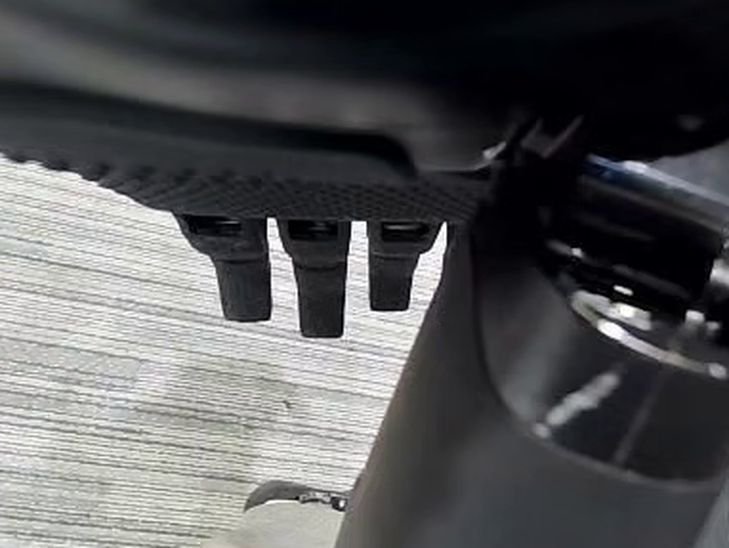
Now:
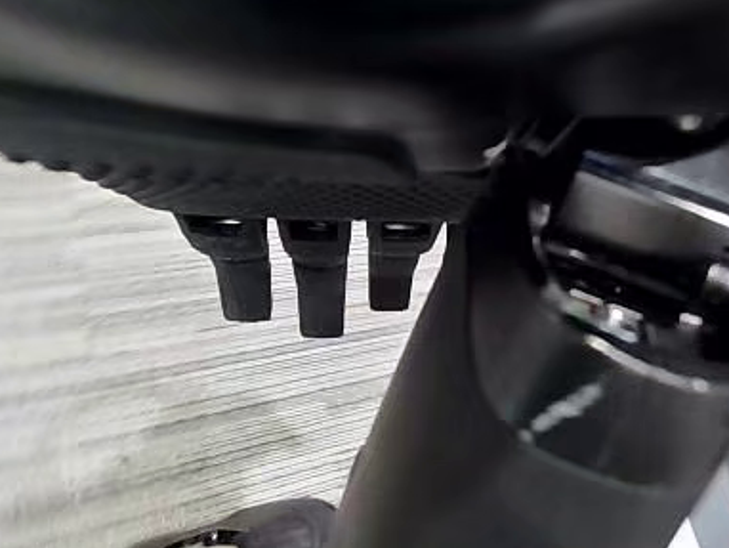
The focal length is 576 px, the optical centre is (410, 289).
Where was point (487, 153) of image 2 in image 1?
on the gripper
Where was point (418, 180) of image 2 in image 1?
on the gripper
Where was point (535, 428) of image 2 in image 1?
moved
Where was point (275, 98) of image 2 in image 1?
on the gripper
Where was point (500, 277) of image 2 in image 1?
on the gripper
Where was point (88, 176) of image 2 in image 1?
on the gripper
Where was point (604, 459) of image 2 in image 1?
on the gripper
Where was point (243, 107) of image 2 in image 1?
on the gripper
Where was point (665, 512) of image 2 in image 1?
on the gripper
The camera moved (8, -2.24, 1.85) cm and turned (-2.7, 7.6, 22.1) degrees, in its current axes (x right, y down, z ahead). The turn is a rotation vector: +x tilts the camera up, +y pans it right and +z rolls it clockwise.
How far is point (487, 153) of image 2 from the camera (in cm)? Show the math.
In image 1: it moves with the camera, so can't triangulate
Depth ≈ 6.9 cm
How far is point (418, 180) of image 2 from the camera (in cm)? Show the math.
In image 1: it moves with the camera, so can't triangulate
Depth ≈ 7.4 cm
